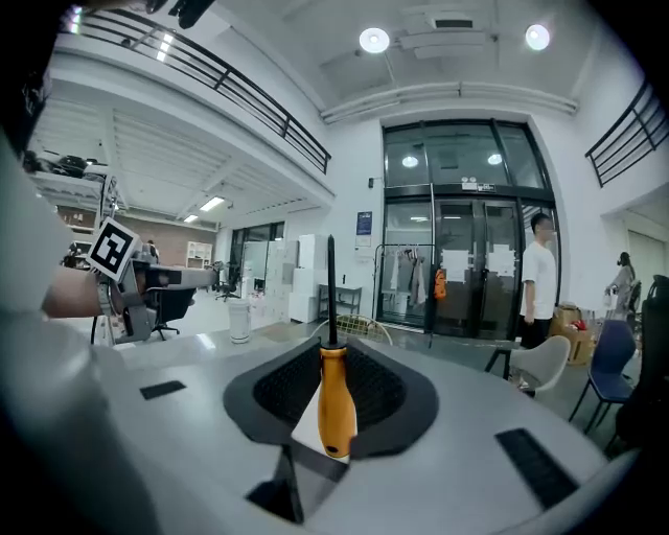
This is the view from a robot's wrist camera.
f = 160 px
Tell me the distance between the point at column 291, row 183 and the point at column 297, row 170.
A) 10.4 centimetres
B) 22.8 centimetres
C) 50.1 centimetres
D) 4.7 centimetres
B)
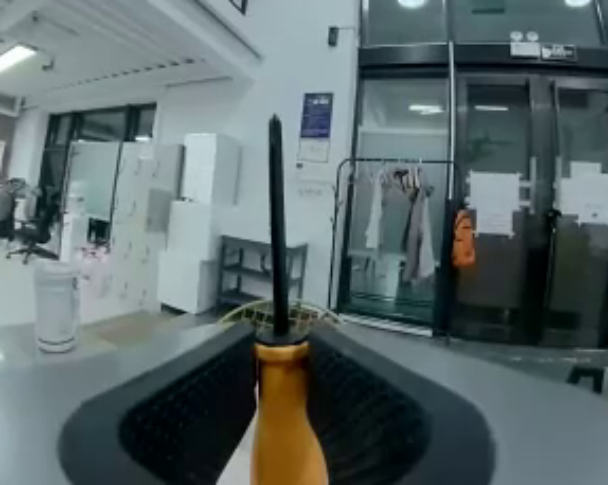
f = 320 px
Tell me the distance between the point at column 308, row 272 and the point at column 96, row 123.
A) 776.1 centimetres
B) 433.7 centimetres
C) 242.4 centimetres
B)
